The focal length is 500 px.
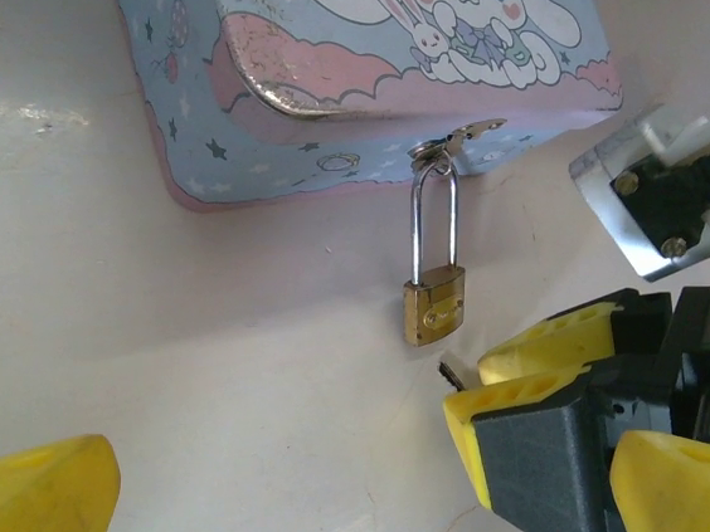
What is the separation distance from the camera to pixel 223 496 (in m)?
0.15

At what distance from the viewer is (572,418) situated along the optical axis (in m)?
0.13

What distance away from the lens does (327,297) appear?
190 millimetres

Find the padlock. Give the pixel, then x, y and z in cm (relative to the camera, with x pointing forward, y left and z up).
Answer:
[434, 306], at (19.5, -3.1, -1.6)

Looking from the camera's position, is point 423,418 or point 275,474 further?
point 423,418

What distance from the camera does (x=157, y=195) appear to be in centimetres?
16.4

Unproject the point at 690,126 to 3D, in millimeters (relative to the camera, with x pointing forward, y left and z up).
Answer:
(121, -82, 34)

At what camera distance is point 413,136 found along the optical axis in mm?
153

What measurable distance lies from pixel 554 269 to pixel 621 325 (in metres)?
0.10

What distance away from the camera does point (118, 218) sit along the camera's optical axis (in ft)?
0.51

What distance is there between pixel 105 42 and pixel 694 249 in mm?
189

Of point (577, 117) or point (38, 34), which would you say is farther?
point (577, 117)

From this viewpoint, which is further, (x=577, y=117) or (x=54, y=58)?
(x=577, y=117)

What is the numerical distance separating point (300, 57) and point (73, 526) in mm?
103

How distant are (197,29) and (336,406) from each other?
0.13m

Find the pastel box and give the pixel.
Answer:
(368,87)

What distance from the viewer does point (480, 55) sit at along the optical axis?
155 mm

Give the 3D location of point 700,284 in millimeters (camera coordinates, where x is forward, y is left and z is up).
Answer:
(371, -262, -14)

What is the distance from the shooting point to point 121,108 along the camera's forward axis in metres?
0.16
